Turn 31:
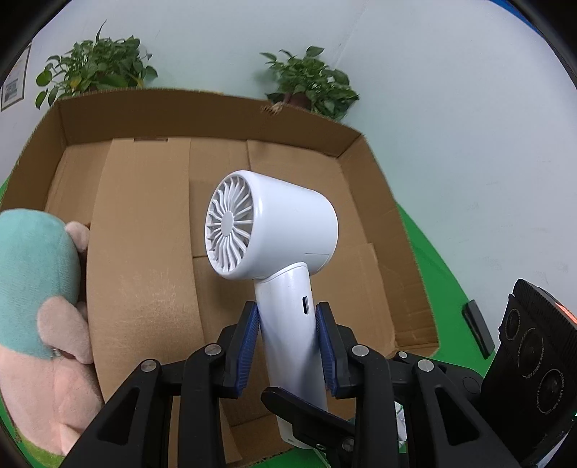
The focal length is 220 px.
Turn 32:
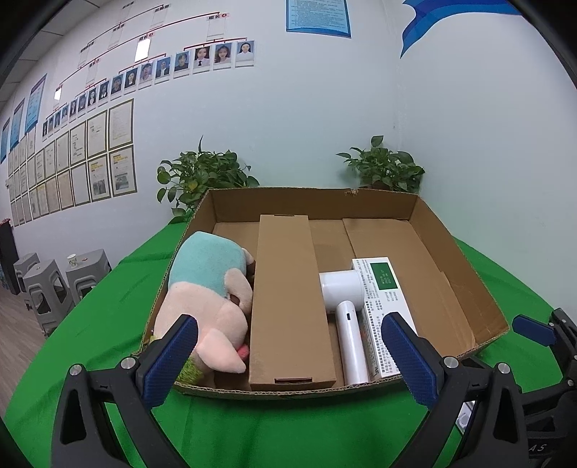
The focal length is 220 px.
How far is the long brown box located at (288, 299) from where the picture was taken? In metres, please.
Looks like 0.246m.

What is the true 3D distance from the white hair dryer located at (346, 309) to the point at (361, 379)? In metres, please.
My estimate is 0.091m.

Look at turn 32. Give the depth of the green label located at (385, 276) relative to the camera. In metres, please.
0.299m or so.

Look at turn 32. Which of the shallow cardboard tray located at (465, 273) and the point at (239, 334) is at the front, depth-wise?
The point at (239, 334) is closer.

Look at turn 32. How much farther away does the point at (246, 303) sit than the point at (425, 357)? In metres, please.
Something like 0.172m.

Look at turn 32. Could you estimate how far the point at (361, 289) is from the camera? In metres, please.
Maybe 0.269m.

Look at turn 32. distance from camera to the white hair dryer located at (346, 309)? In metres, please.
Close to 0.260m.

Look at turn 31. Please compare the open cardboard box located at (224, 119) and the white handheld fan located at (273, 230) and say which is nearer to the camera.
Closer: the white handheld fan

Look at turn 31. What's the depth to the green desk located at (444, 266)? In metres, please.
Roughly 0.539m.

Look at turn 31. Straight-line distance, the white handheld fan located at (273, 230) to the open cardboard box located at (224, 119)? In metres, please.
approx 0.215m

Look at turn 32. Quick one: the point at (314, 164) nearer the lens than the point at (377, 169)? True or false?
False.

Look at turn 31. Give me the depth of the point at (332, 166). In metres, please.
Somewhere near 0.354m.

